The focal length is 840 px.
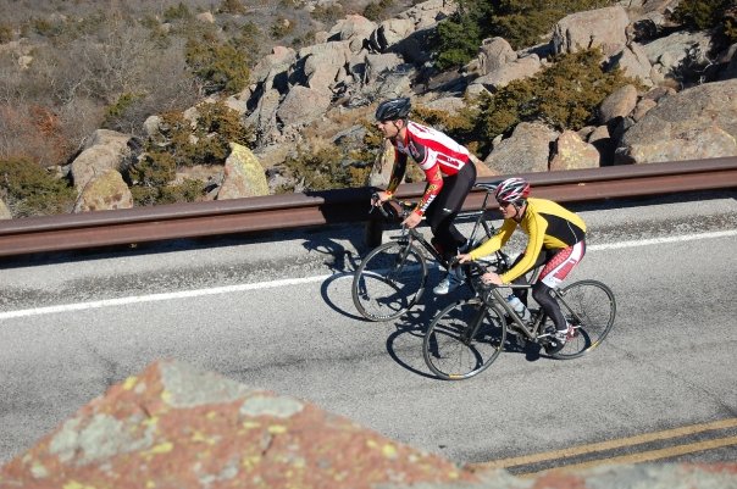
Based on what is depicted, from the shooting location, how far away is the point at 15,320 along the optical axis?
8602 mm

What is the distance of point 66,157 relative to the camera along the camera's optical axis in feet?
94.3

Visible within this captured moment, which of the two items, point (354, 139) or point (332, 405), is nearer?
point (332, 405)

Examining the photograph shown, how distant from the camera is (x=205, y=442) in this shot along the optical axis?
2.86 metres

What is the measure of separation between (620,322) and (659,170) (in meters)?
2.86

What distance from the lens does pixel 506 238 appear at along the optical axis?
24.4ft

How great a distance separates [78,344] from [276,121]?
71.3ft

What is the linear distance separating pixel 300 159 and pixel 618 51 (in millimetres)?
9201

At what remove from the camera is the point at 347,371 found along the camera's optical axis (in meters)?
7.71

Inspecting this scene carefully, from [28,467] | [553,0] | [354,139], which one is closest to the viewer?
[28,467]

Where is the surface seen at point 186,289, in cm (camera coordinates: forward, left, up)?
(910, 199, -49)

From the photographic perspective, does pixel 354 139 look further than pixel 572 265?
Yes

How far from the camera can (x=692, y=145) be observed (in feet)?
38.4

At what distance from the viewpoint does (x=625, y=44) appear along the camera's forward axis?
2284cm

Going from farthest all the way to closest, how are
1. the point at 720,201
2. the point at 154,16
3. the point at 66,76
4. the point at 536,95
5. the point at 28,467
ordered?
the point at 154,16, the point at 66,76, the point at 536,95, the point at 720,201, the point at 28,467

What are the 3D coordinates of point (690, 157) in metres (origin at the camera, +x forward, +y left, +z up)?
(11.67, -4.49, 1.21)

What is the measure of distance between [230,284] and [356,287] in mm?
1578

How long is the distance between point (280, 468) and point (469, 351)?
5.25 metres

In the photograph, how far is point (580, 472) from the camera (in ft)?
9.53

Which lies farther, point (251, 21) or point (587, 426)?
point (251, 21)

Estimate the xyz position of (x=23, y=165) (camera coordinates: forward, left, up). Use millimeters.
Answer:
(19766, 8153, 1876)

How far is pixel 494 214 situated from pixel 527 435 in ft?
13.7

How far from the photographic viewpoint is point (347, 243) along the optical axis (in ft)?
32.9
